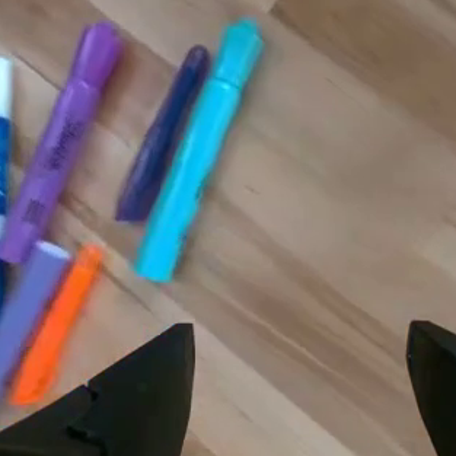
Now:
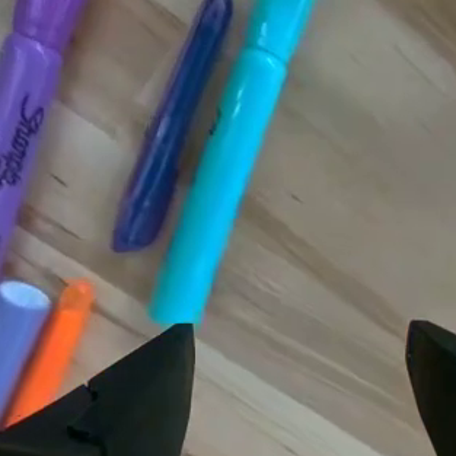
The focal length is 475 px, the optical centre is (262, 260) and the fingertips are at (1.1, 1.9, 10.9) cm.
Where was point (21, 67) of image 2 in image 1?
[70, 95]
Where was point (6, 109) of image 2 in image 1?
[58, 121]
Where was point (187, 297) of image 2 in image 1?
[160, 259]
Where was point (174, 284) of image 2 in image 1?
[151, 248]
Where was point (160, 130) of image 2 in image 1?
[153, 137]
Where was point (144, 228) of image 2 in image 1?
[138, 206]
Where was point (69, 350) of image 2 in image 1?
[78, 300]
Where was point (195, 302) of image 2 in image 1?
[167, 264]
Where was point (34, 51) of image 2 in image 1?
[80, 86]
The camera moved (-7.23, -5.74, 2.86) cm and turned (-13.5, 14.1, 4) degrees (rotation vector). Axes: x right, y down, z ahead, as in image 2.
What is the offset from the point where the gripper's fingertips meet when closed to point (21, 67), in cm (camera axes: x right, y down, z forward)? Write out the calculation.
Match in image 1: (70, 95)
Lens distortion: small
Without the rotation = (70, 95) rotated by (13.5, -14.1, -4) degrees = (-144, -63)
Parallax in x = -144 − 21 = -165 px
Pixels from centre = -144 − 262 = -406 px
Depth = (focal length × move right − pixels from centre × move ahead) / parallax = (475 × (-7.23) − (-406) × 2.86) / (-165) = (-3434.25 − (-1161.16)) / (-165) = -2273.09 / (-165) = 13.8 cm
Right of the camera = (x − centre x) × depth / focal length = (21 − 262) × 13.8 / 475 = -7.0 cm
Down from the camera = (y − centre y) × depth / focal length = (67 − 260) × 13.8 / 475 = -5.6 cm
Offset = (right, down, depth) − fingertips = (-7.0, -5.6, 13.8) − (1.1, 1.9, 10.9) = (-8.1, -7.5, 2.9) cm
Between the fingers? no
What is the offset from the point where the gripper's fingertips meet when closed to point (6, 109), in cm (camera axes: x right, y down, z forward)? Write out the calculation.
Match in image 1: (58, 121)
Lens distortion: small
Without the rotation = (58, 121) rotated by (13.5, -14.1, -4) degrees = (-154, -26)
Parallax in x = -154 − 6 = -160 px
Pixels from centre = -154 − 262 = -416 px
Depth = (focal length × move right − pixels from centre × move ahead) / parallax = (475 × (-7.23) − (-416) × 2.86) / (-160) = (-3434.25 − (-1189.76)) / (-160) = -2244.49 / (-160) = 14.0 cm
Right of the camera ≈ -7.7 cm
Down from the camera ≈ -4.5 cm
Offset = (right, down, depth) − fingertips = (-7.7, -4.5, 14.0) − (1.1, 1.9, 10.9) = (-8.8, -6.4, 3.1) cm
Between the fingers? no
